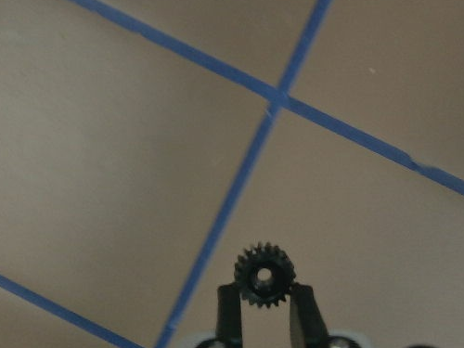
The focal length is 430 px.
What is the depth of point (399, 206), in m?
0.330
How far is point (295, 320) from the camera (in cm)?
14.1
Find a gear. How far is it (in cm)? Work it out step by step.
Location: (264, 270)
Endpoints: (252, 245), (277, 304)
Size in the image = sqrt((277 - 252)^2 + (304 - 245)^2) = 64 px
Actual size ≈ 2.5 cm
Depth = focal length * actual size / size in the image = 430 * 2.5 / 64 = 16.8 cm
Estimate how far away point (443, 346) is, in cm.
34.1
